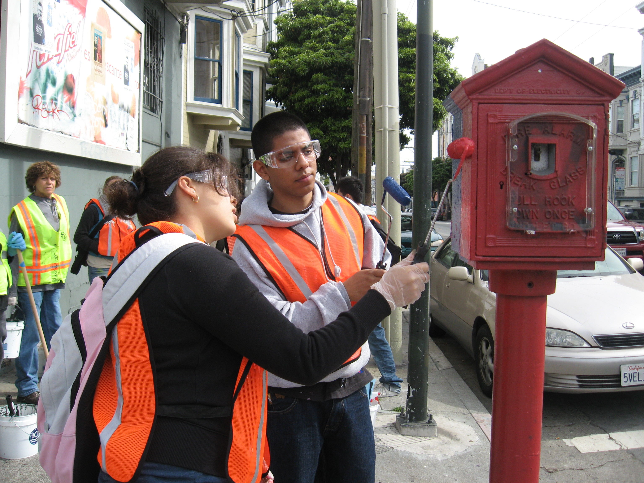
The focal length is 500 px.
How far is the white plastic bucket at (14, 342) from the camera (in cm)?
371.1
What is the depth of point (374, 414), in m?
2.861
